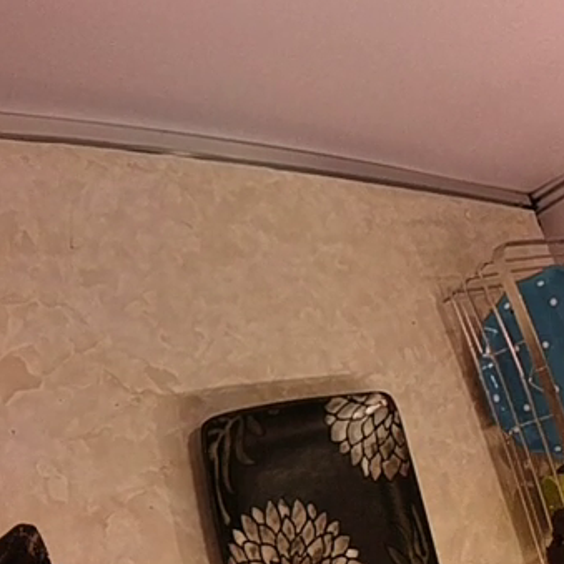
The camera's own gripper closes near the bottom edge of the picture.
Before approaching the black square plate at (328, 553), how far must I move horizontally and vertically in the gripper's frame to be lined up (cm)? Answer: right: 2.9 cm, then down: 29.4 cm
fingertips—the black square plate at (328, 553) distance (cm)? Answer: 36.6 cm
